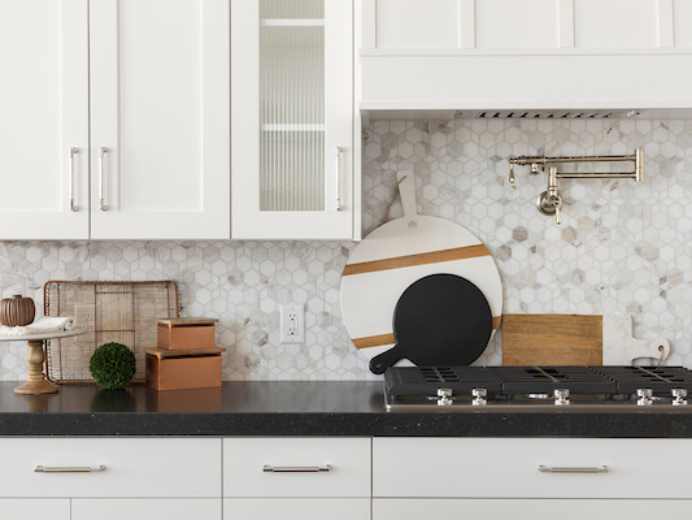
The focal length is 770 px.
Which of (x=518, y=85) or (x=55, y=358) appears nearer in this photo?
(x=518, y=85)

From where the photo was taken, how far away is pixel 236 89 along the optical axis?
7.50 feet

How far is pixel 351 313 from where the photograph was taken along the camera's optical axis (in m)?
2.60

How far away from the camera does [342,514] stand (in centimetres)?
203

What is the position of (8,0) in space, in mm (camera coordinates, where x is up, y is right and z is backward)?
(761, -992, -2278)

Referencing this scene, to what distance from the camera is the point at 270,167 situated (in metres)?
2.30

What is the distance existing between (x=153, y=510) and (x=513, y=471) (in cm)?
95

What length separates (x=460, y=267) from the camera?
2.60 meters

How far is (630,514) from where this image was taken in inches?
78.6

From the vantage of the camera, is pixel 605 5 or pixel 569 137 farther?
pixel 569 137

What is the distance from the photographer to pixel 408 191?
260 cm

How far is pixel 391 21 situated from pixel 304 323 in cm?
103

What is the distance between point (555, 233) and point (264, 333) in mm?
1052

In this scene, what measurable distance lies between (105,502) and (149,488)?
12 centimetres

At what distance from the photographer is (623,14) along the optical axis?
2.20 m

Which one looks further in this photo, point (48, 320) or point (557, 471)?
point (48, 320)

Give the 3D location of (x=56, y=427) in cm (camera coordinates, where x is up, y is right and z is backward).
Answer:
(-44, -76, -204)

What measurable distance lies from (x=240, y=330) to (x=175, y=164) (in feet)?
2.14

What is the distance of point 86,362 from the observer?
263cm

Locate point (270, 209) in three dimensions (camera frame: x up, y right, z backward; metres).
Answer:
(0.15, -0.22, -2.30)

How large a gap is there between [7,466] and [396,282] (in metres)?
1.29
